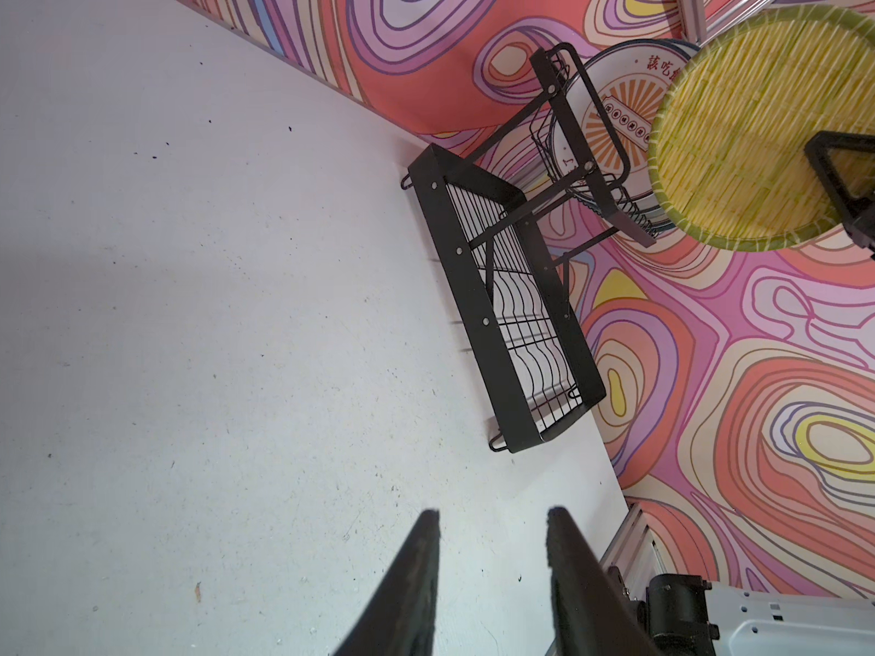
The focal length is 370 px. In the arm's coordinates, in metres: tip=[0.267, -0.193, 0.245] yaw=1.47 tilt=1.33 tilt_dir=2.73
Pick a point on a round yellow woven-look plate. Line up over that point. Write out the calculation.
Round yellow woven-look plate: at (806, 69)
Where the gripper would land: (179, 602)
Error right in the image ≈ 0.158 m
Error up in the image ≈ 0.313 m
Image right, in the arm's axes = (cos(yaw), sin(yaw)) = (cos(1.47), sin(1.47)) = (0.101, 0.995)
Image up, in the arm's axes = (-sin(yaw), cos(yaw)) = (-0.995, 0.101)
Move = error right * image right + error up * image up = 0.158 * (0.101, 0.995) + 0.313 * (-0.995, 0.101) = (-0.295, 0.189) m
New position = tip + move = (0.267, -0.193) + (-0.295, 0.189) = (-0.028, -0.004) m
Length of the move = sqrt((-0.295)^2 + 0.189^2) = 0.350 m
Lined up already (within 0.02 m)? 0.350 >= 0.02, so no
